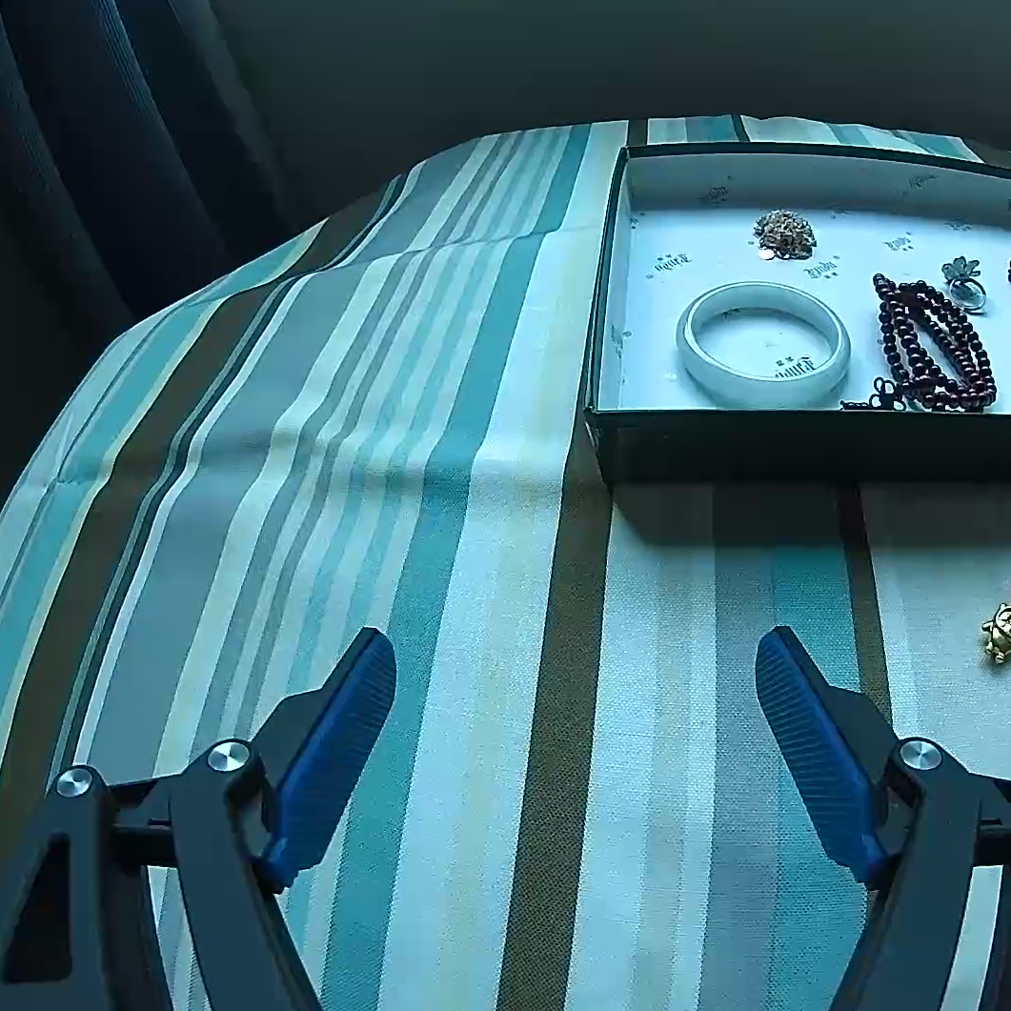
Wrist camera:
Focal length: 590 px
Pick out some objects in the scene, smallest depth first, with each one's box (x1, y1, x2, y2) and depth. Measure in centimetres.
1. dark beaded bracelet: [874, 274, 997, 413]; 19.9 cm
2. white jade bangle: [677, 281, 850, 410]; 20.2 cm
3. silver ring: [942, 255, 987, 313]; 23.1 cm

